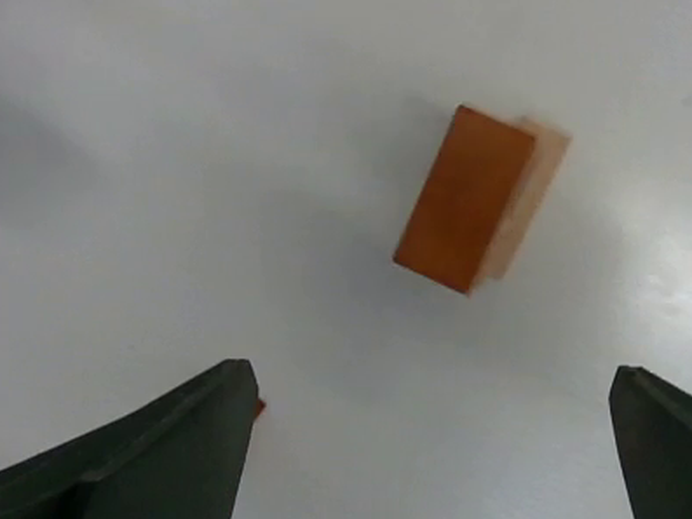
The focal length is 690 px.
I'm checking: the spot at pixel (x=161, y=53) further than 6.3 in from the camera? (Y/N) Y
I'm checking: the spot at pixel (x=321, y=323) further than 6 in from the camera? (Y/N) Y
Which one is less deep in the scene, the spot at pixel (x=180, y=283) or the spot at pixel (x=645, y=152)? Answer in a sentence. Pretty sure it's the spot at pixel (x=645, y=152).
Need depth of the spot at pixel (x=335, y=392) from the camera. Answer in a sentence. Its depth is about 14.3 in.
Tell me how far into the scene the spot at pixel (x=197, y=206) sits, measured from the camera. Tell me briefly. Approximately 15.1 in.
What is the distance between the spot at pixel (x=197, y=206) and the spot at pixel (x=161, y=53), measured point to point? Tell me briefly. Roughly 3.3 in in a straight line.
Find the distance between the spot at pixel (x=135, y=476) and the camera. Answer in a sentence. I'd say 3.7 in.
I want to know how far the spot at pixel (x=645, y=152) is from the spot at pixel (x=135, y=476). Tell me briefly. Straight line: 11.3 in.
